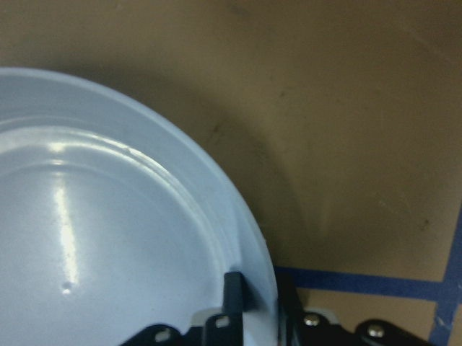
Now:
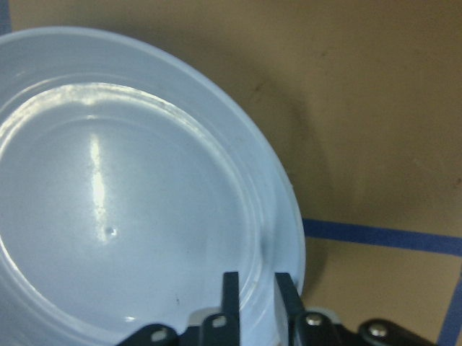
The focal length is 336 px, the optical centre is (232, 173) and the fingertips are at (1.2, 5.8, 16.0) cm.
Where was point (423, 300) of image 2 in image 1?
out of view
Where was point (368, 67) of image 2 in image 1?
[328, 107]
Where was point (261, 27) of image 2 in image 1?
[218, 66]
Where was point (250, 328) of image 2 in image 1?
out of view
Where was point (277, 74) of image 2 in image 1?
[236, 114]
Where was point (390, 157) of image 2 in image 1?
[355, 199]
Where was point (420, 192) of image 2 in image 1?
[387, 235]
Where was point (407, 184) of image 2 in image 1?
[374, 226]
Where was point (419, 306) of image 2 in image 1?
out of view
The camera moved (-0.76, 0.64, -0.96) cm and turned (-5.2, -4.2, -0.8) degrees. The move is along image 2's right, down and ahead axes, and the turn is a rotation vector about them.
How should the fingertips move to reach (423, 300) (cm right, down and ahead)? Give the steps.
Same point in image 1: out of view, so can't triangulate
Depth by eye ≈ 17.2 cm
Right of the camera = (x − centre x) × depth ÷ focal length = (423 − 232) × 17.2 ÷ 336 = 9.8 cm
Down from the camera = (y − centre y) × depth ÷ focal length = (300 − 173) × 17.2 ÷ 336 = 6.5 cm
Offset = (right, down, depth) − fingertips = (9.8, 6.5, 17.2) − (1.2, 5.8, 16.0) = (8.6, 0.7, 1.2) cm
Would the fingertips close on that exact spot? no
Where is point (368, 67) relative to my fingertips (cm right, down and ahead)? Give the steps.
Same point in image 1: (328, 107)
Lens distortion: small
With the camera's turn undone = (328, 107) rotated by (5.2, 4.2, 0.8) degrees = (359, 74)
Shift in x = 359 − 368 = -9 px, too small to triangulate
Depth by eye ≈ 14.4 cm
Right of the camera = (x − centre x) × depth ÷ focal length = (368 − 232) × 14.4 ÷ 336 = 5.8 cm
Down from the camera = (y − centre y) × depth ÷ focal length = (67 − 173) × 14.4 ÷ 336 = -4.5 cm
Offset = (right, down, depth) − fingertips = (5.8, -4.5, 14.4) − (1.2, 5.8, 16.0) = (4.6, -10.3, -1.6) cm
Would the fingertips close on that exact spot? no
